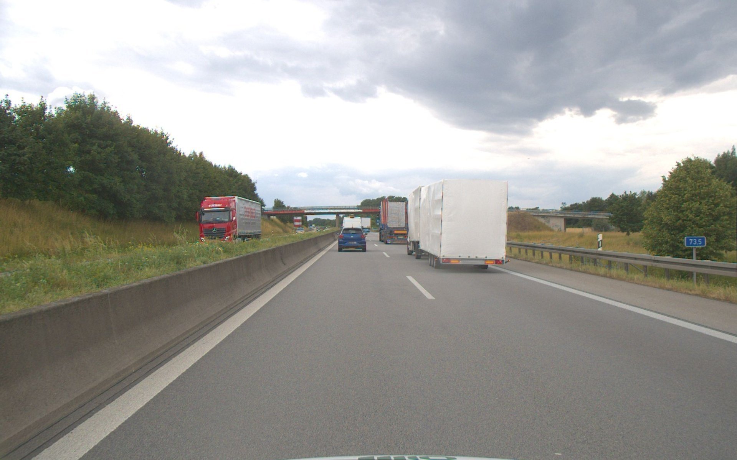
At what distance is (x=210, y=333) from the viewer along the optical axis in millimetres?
8675

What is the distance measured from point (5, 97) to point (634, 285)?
147ft

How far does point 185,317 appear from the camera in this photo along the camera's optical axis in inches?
340

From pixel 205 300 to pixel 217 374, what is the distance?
387cm

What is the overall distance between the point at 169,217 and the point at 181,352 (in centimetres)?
6646

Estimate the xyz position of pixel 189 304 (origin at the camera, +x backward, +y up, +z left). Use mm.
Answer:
(-9188, -1102, 2743)

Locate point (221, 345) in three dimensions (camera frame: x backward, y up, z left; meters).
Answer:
(-7.92, -1.45, 1.96)

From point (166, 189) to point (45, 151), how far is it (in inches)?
990

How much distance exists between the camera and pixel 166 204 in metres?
65.3

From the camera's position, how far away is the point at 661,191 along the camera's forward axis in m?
38.1

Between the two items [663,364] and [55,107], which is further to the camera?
[55,107]

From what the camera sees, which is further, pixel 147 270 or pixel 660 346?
pixel 147 270

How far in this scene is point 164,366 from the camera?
21.9 feet

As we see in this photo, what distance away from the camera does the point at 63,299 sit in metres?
5.84

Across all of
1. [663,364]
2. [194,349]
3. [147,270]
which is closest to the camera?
[663,364]

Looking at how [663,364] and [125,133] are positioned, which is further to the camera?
[125,133]

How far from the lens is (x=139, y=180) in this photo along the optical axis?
61792mm

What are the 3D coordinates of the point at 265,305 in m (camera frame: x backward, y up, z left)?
(-11.89, -1.45, 2.09)

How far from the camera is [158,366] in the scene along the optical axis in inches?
262

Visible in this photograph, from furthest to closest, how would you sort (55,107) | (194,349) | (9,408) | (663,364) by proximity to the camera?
1. (55,107)
2. (194,349)
3. (663,364)
4. (9,408)

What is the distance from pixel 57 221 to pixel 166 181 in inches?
865

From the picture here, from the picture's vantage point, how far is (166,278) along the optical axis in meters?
8.32

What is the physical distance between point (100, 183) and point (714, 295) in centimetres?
4986
